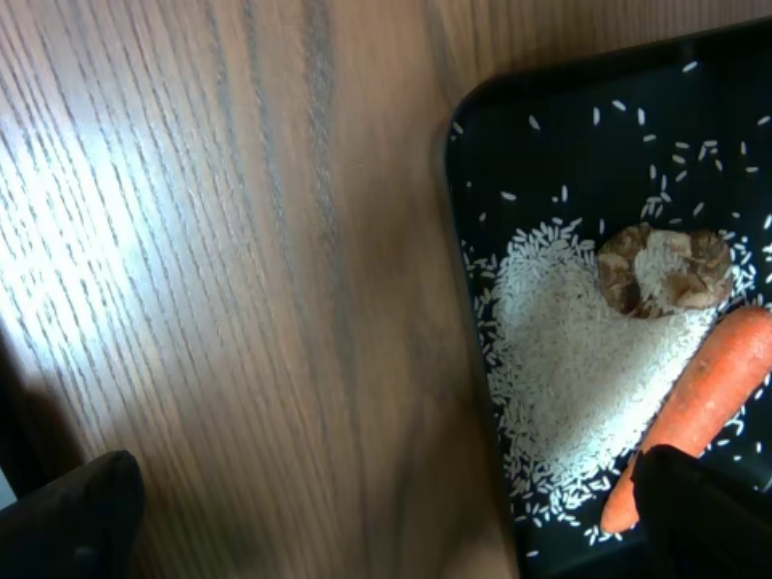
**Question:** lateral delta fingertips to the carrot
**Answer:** 16.3 cm right

